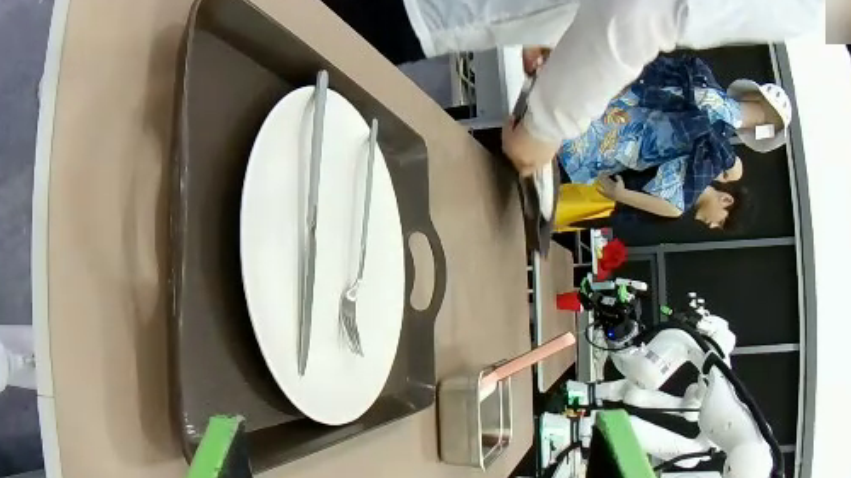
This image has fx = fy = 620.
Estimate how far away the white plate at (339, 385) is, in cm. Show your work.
True size ≈ 20.1 cm
Opposite edges: (322, 145), (322, 422)
Size in the image = 422 - 145 = 277 px
Distance from the camera = focal length × true size / size in the image = 620 × 20.1 / 277 = 45.0 cm
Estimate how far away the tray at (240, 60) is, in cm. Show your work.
True size ≈ 28.6 cm
Opposite edges: (307, 45), (307, 453)
Size in the image = 453 - 45 = 408 px
Distance from the camera = focal length × true size / size in the image = 620 × 28.6 / 408 = 43.5 cm
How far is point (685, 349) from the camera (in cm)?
130.2
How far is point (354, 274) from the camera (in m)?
0.50
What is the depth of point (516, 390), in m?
1.17
